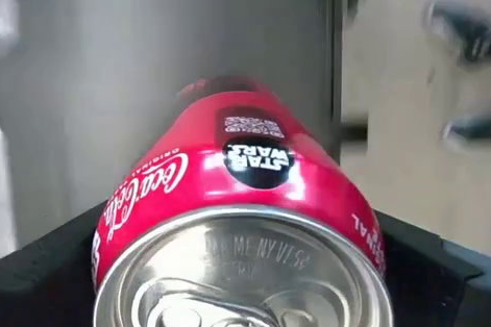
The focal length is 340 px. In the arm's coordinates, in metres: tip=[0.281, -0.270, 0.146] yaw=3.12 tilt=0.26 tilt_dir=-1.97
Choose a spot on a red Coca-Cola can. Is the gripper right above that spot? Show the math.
Red Coca-Cola can: pixel (241, 240)
Going straight down, the gripper lands at: (231, 215)
Gap right in the picture: about -0.009 m (measured in the arm's xy plane; from this camera angle, the point appears right of the landing spot)
Gap up in the picture: about 0.013 m (measured in the arm's xy plane; from this camera angle, the point appears below the landing spot)
Picture right, in the arm's axes = (cos(yaw), sin(yaw)) = (cos(3.12), sin(3.12)) = (-1.000, 0.022)
Picture up, in the arm's axes = (-sin(yaw), cos(yaw)) = (-0.022, -1.000)
Move = gap right * picture right + gap up * picture up = -0.009 * (-1.000, 0.022) + 0.013 * (-0.022, -1.000) = (0.009, -0.013) m
Target = tip + move = (0.281, -0.270) + (0.009, -0.013) = (0.290, -0.283) m
Length of the move = sqrt(0.009^2 + (-0.013)^2) = 0.016 m
Lined up (within 0.02 m)? 0.016 < 0.02, so yes
